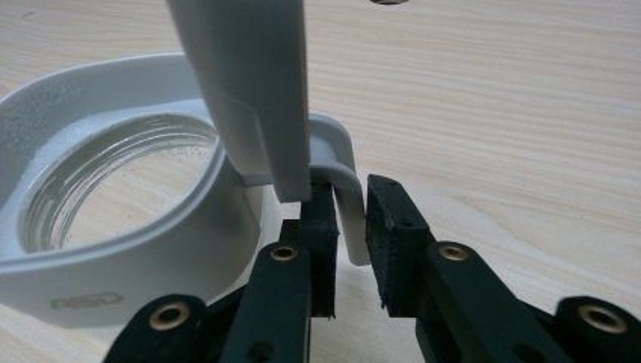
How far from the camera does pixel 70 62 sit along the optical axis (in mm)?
331

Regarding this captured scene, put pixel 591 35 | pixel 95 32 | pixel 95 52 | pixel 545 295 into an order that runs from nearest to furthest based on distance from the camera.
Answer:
pixel 545 295, pixel 591 35, pixel 95 52, pixel 95 32

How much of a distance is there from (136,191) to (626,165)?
0.30m

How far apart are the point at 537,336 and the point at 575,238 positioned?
15.3cm

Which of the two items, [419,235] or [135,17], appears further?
[135,17]

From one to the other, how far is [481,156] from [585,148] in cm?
6.4

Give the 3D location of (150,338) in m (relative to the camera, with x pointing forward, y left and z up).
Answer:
(0.053, 0.027, -0.025)

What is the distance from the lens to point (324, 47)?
11.99 inches

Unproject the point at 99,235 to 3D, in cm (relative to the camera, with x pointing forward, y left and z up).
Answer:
(19.4, 13.1, -3.2)

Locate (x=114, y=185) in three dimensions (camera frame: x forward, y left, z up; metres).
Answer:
(0.218, 0.137, -0.003)

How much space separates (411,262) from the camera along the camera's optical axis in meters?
0.07

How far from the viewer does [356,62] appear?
283 mm

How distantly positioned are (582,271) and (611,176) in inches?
2.78

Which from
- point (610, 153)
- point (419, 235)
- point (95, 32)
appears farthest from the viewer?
point (95, 32)

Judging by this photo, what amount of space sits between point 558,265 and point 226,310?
165mm

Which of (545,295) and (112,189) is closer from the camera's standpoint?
(545,295)

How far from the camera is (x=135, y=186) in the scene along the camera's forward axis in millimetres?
215

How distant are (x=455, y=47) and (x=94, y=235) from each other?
307 mm

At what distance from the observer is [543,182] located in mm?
189

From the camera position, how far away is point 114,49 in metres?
0.34

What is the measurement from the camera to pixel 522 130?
0.22 metres

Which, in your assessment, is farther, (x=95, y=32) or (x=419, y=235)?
(x=95, y=32)

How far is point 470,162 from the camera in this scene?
0.667ft
